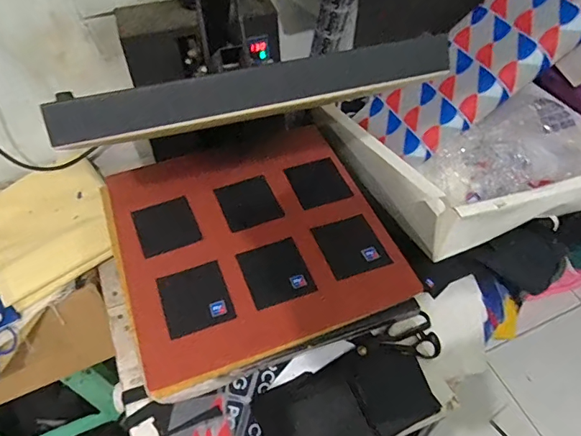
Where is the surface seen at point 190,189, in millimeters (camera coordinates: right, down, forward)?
(-162, -46, 739)

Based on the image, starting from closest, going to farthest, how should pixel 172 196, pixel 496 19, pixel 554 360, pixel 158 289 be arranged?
pixel 158 289 → pixel 172 196 → pixel 496 19 → pixel 554 360

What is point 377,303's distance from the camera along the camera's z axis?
0.636 meters

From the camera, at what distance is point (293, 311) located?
617 millimetres

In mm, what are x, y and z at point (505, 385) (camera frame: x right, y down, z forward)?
(600, 468, 1282)

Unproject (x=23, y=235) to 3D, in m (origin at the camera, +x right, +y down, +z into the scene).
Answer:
(-0.489, 0.032, 0.829)

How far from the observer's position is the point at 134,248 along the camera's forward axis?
2.181 feet

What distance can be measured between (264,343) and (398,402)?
0.780ft

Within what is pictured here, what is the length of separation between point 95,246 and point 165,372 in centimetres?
33.1

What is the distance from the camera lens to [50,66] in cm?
77.8

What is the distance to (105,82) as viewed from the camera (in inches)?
32.51

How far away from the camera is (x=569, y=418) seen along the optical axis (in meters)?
1.254

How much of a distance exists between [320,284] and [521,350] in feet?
3.106

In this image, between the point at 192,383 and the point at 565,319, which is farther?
the point at 565,319

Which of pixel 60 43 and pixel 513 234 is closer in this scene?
pixel 60 43

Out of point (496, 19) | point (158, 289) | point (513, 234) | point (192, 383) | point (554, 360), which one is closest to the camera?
point (192, 383)

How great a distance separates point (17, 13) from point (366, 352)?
0.767 m

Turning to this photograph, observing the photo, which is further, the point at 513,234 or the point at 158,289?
the point at 513,234

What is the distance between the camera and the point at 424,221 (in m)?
0.731

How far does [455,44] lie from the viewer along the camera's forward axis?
849mm

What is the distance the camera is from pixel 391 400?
0.680 m

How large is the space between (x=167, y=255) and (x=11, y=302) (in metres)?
0.281

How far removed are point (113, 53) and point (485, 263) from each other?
0.803 meters
